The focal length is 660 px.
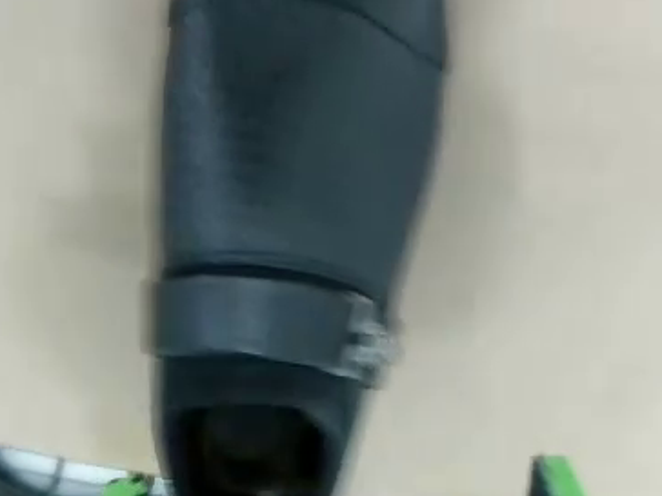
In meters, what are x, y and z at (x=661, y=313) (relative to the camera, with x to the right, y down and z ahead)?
(0.154, 0.027, 0.281)

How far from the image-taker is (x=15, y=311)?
27.5cm

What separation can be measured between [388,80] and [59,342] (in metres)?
0.19

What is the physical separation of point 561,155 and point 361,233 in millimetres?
97

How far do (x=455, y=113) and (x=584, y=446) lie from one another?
0.662ft

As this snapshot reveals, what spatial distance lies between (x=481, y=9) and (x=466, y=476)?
0.24 meters

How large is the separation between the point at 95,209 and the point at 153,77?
60 mm

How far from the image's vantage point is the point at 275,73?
0.18 meters

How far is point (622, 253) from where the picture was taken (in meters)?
0.27

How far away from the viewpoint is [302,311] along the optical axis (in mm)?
178

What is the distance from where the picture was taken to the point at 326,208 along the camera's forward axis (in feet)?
0.62

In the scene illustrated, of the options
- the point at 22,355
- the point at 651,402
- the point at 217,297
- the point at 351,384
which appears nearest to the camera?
the point at 217,297

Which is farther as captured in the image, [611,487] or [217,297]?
[611,487]

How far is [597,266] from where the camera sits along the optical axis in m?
0.27

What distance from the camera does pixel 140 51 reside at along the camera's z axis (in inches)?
8.60

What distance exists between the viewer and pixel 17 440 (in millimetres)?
318

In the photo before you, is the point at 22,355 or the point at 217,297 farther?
the point at 22,355

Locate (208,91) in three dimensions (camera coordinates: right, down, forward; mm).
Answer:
(-34, -44, 178)

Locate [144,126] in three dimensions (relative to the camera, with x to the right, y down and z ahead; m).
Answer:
(-0.068, -0.046, 0.233)

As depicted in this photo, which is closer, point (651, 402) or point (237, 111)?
point (237, 111)

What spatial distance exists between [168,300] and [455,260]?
0.13m

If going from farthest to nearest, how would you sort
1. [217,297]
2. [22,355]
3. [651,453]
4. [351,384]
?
1. [651,453]
2. [22,355]
3. [351,384]
4. [217,297]

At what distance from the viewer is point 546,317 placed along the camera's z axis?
0.28m
